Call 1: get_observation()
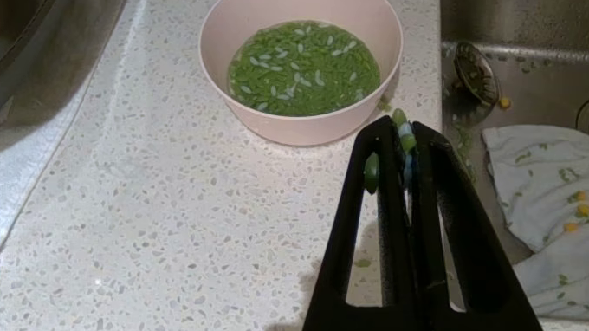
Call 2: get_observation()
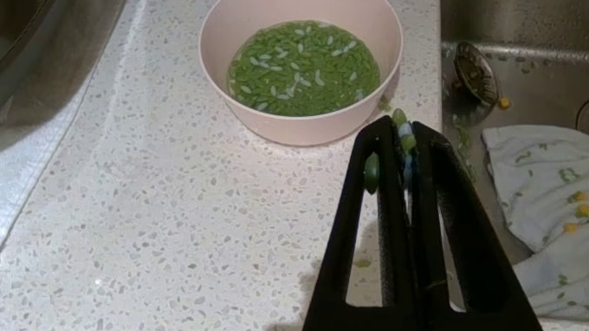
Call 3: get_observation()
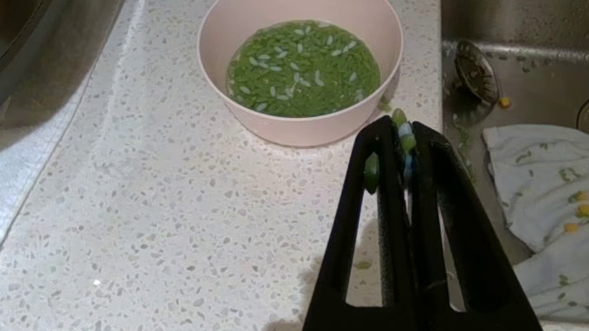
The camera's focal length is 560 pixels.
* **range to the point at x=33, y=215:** 34 cm
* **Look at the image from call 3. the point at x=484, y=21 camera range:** 62 cm
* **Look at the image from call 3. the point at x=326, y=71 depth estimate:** 36 cm
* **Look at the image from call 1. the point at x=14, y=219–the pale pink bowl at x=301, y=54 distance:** 20 cm
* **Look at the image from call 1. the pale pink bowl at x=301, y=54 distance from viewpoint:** 37 cm
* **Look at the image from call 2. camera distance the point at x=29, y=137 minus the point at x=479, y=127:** -24 cm
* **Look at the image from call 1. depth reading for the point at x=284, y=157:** 35 cm
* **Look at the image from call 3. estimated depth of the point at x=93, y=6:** 41 cm
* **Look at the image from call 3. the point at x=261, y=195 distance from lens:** 33 cm
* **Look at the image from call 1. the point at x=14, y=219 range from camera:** 34 cm
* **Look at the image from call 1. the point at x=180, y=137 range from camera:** 36 cm
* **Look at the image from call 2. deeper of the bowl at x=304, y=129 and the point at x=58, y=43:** The point at x=58, y=43
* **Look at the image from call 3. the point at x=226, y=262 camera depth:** 31 cm
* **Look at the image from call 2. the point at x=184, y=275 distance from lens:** 31 cm
